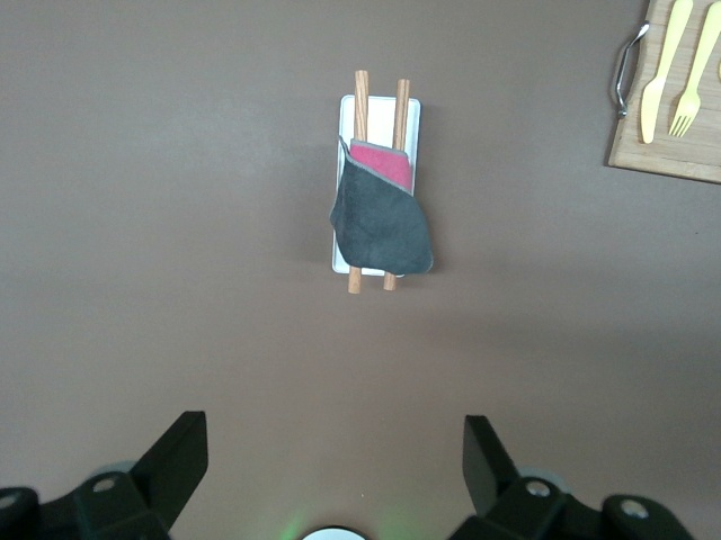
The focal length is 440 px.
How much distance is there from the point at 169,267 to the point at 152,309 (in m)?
0.072

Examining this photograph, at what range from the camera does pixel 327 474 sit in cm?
68.3

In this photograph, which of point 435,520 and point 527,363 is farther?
point 435,520

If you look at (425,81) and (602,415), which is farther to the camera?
(602,415)

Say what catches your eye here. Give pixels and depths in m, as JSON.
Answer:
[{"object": "wooden cutting board", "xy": [676, 158], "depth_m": 0.570}, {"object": "cloth", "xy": [381, 221], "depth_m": 0.490}]

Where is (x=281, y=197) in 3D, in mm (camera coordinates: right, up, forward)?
(-116, 108, 610)

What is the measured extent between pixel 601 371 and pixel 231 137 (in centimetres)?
62.6

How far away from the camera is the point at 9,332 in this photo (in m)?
0.661

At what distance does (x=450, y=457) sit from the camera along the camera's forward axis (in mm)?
669

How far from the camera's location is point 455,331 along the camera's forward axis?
63.4 cm

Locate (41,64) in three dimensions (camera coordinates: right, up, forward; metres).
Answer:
(-0.440, 0.287, 0.591)

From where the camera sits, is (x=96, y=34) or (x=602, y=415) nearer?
(x=96, y=34)

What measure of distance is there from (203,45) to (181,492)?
60.4 centimetres

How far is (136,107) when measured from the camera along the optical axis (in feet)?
1.955

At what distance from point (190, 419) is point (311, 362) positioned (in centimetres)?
51.9

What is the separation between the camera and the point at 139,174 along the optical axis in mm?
612

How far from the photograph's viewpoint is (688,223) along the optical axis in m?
0.594

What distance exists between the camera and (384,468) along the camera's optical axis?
0.677 m
